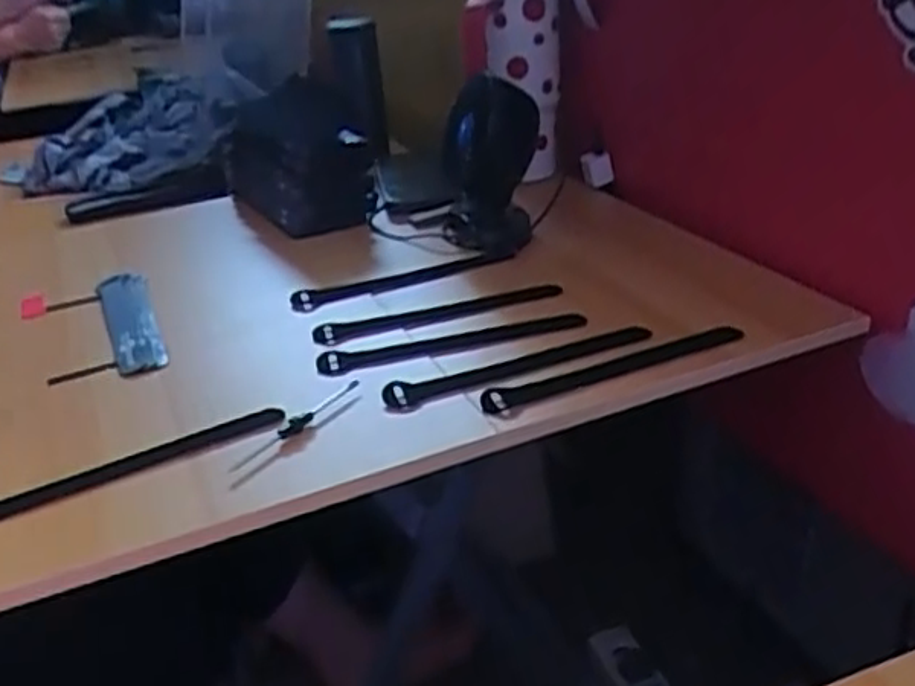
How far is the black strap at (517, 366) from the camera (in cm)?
61.7
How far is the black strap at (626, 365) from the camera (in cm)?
61.8
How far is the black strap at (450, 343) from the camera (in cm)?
65.0
